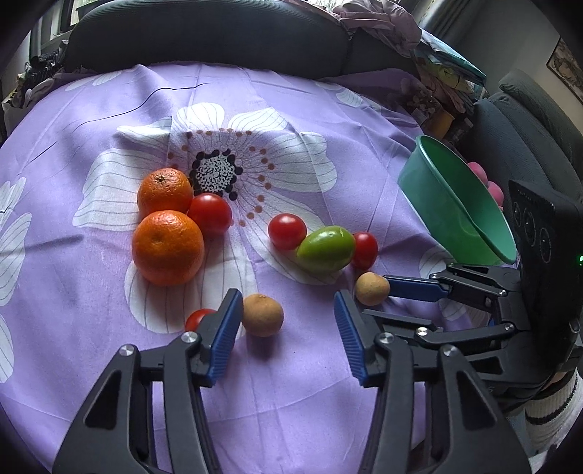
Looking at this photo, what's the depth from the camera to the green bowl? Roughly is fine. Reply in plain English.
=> The green bowl sits about 16 cm away.
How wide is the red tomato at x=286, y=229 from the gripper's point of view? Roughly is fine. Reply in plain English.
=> I'd put it at 3 cm.
